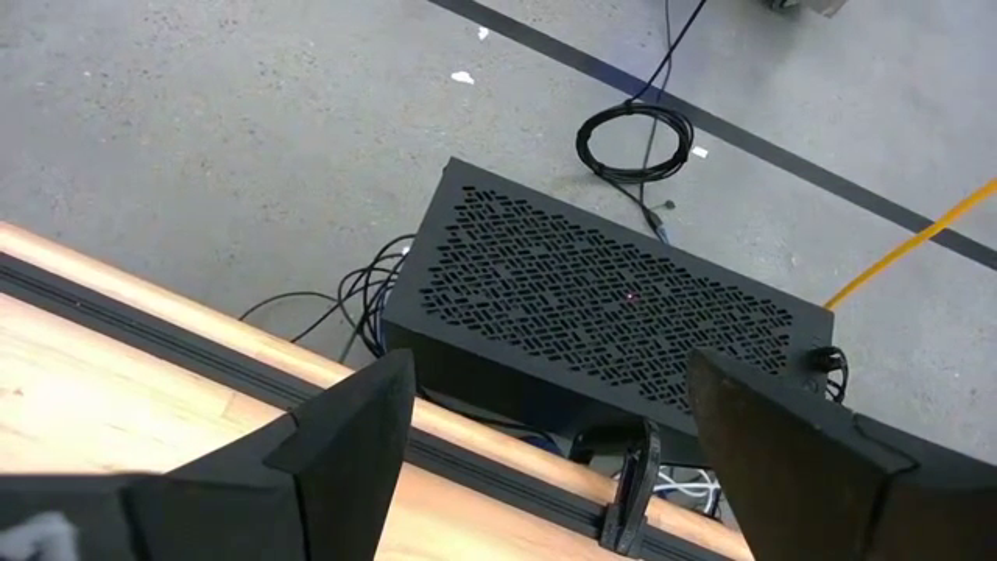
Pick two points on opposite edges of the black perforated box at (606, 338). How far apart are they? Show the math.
Actual span: about 32.0 cm
Opposite edges: (568, 436), (648, 236)
Span in pixels = sqrt((648 - 568)^2 + (436 - 236)^2) = 215 px
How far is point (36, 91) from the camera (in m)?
1.200
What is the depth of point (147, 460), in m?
0.281
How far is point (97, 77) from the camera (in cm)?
123.5
